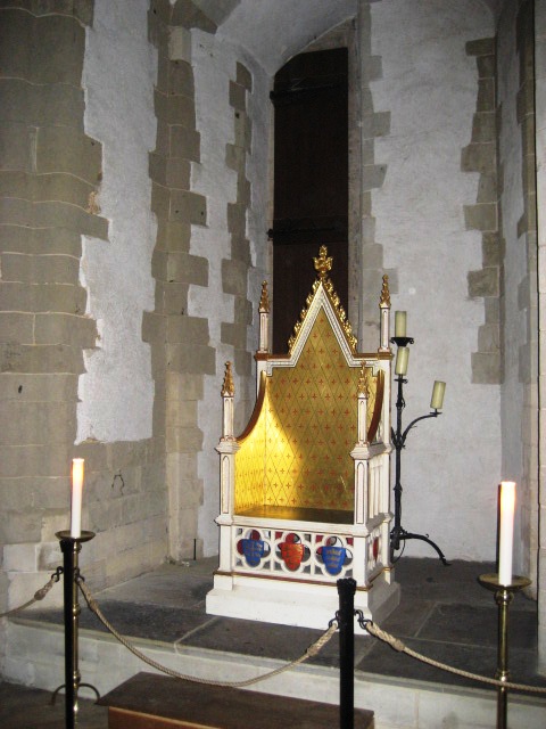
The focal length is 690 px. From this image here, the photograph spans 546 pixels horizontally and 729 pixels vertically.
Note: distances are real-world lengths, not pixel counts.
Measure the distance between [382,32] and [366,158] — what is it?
3.16 feet

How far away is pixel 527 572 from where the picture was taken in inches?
160

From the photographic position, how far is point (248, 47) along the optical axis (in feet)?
17.9

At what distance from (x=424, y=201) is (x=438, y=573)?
8.64ft

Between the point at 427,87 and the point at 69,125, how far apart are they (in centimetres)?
272

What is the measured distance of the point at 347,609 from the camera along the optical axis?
89.4 inches

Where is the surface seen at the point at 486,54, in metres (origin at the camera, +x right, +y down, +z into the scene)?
(1.55, -2.25, 5.00)

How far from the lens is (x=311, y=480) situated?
4.23 metres

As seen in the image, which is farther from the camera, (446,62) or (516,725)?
(446,62)

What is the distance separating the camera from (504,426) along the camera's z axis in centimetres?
476

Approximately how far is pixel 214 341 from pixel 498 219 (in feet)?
7.22

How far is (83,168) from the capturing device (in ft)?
12.7

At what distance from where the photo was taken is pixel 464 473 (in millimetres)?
4902

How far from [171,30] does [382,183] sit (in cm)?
187

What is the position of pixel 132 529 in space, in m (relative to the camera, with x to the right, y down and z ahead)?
(-0.87, 1.02, 4.29)

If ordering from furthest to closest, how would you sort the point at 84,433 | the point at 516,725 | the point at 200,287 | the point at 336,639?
the point at 200,287, the point at 84,433, the point at 336,639, the point at 516,725

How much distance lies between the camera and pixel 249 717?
107 inches

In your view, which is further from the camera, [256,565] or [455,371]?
[455,371]

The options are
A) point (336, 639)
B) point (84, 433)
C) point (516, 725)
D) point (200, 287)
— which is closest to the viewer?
point (516, 725)

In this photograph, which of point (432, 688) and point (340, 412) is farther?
point (340, 412)

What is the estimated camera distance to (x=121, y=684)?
10.3ft

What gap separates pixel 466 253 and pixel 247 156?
1.88 meters

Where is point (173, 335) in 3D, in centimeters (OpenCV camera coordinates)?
(-68, -20, 470)
